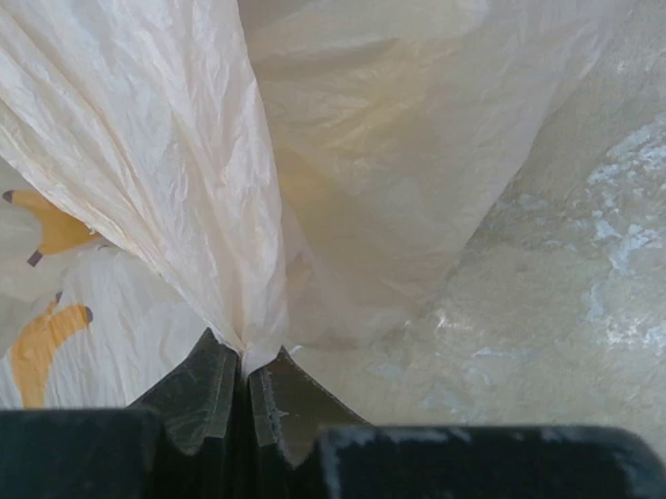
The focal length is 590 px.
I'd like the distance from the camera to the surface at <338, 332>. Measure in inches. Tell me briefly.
10.8 in.
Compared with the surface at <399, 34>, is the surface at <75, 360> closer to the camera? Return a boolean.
True
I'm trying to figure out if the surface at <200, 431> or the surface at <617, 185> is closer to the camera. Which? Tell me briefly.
The nearer one is the surface at <200, 431>.
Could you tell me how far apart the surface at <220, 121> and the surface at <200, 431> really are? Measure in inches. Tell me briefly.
My estimate is 2.1 in.
